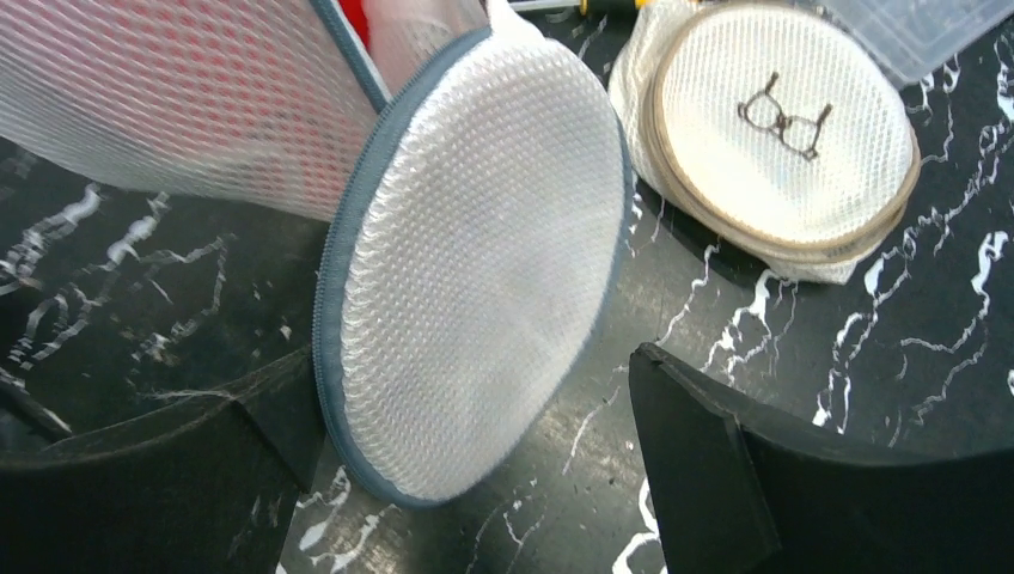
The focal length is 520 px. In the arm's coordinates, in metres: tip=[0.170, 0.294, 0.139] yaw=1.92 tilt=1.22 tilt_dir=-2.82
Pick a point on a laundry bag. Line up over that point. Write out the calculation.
Laundry bag: pixel (441, 142)
Going straight down, the gripper lands at: (473, 408)
Gap right in the picture ~ -0.011 m
Gap up in the picture ~ 0.035 m
Picture right, in the arm's axes = (cos(yaw), sin(yaw)) = (cos(1.92), sin(1.92)) = (-0.342, 0.940)
Picture up, in the arm's axes = (-sin(yaw), cos(yaw)) = (-0.940, -0.342)
Move = gap right * picture right + gap up * picture up = -0.011 * (-0.342, 0.940) + 0.035 * (-0.940, -0.342) = (-0.029, -0.022) m
Target = tip + move = (0.170, 0.294) + (-0.029, -0.022) = (0.141, 0.272) m
Length of the move = sqrt((-0.029)**2 + (-0.022)**2) = 0.036 m
Already lined up (within 0.02 m)? 0.036 >= 0.02, so no
